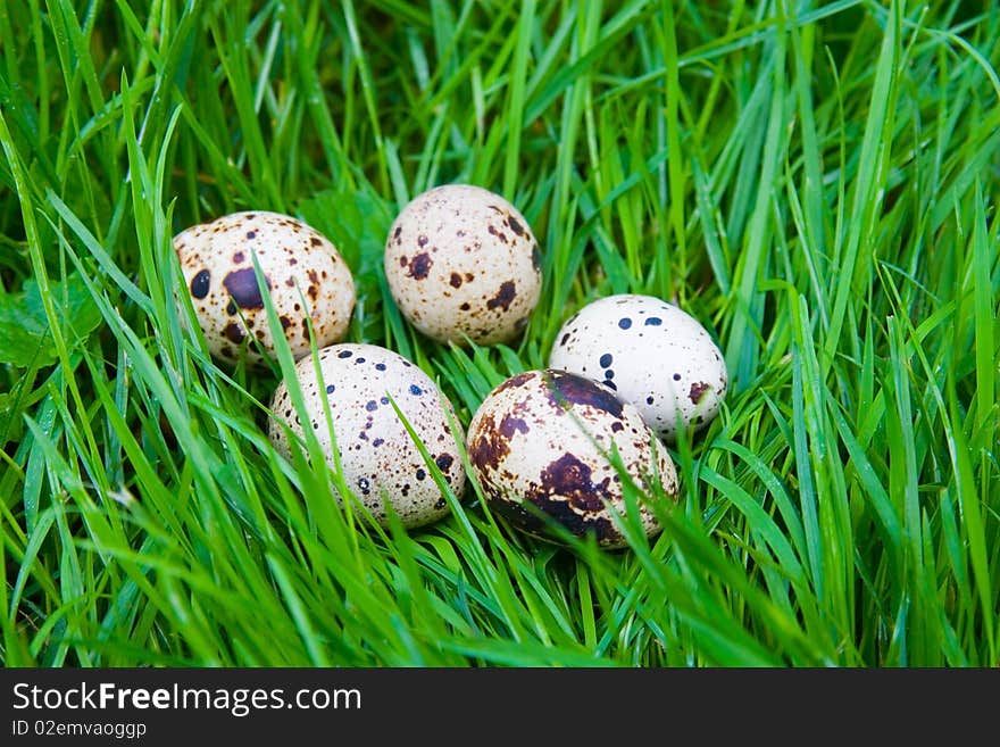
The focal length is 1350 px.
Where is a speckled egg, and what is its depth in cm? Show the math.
Pixel: (564, 456)
Edges: (473, 417), (675, 497)
Size in pixels = √((675 − 473)² + (497 − 417)²) = 217 px
Real size ≈ 3.2 cm
Depth = focal length × real size / size in pixels = 1350 × 3.2 / 217 = 19.9 cm
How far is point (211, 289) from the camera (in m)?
0.21
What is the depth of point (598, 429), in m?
0.20
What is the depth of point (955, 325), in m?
0.20
